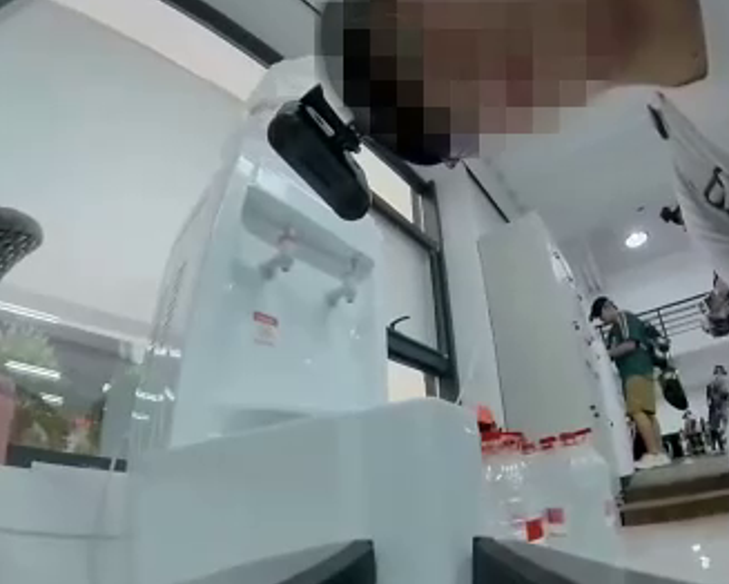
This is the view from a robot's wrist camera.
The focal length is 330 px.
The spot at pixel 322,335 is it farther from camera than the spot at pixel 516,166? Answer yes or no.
no
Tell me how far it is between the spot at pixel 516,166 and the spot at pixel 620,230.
3.80 metres
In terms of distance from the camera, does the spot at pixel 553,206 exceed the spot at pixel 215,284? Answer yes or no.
yes
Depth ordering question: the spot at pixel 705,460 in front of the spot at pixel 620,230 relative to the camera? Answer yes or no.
yes
